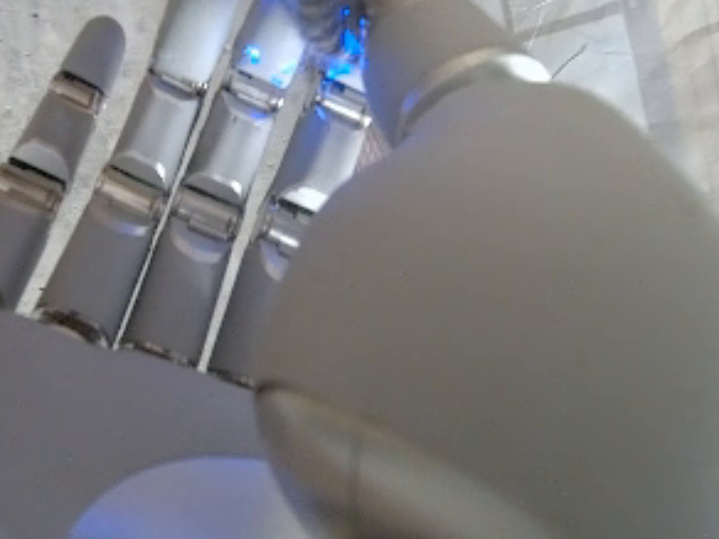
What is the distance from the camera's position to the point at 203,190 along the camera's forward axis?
0.113m

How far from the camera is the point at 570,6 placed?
53.2 centimetres

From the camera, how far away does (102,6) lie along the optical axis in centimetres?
47.7

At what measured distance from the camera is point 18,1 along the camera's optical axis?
1.338 ft

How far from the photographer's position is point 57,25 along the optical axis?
0.439m

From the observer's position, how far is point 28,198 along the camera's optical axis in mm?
93

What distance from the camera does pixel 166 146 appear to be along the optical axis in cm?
11.1

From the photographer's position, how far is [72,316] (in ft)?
0.305

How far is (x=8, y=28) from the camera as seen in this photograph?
1.314ft

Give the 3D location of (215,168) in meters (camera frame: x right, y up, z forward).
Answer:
(-0.031, 0.020, 0.115)
